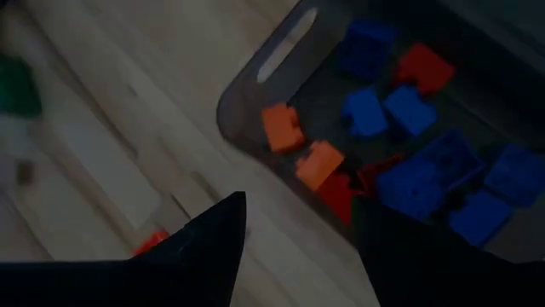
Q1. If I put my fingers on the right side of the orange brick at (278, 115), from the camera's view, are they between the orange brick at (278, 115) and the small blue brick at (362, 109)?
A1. yes

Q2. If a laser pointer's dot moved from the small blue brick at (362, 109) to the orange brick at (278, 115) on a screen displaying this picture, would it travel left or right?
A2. left

